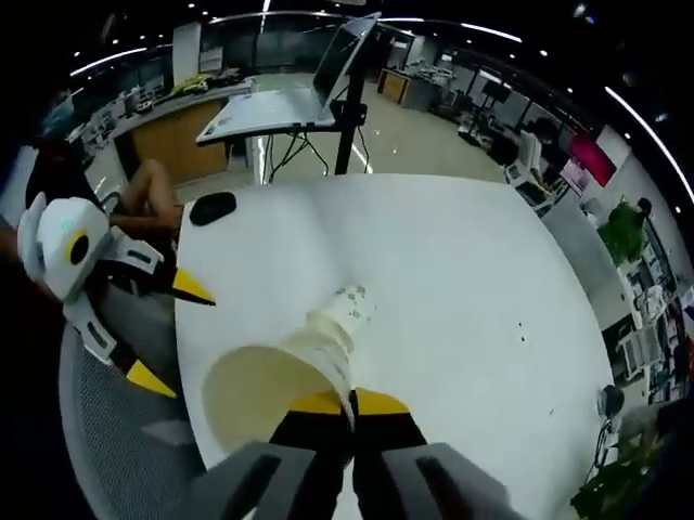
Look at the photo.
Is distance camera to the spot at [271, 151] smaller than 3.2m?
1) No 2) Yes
2
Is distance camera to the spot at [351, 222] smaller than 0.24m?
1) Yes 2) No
2
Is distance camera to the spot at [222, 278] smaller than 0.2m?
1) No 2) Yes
1
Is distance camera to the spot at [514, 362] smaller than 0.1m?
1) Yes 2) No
2
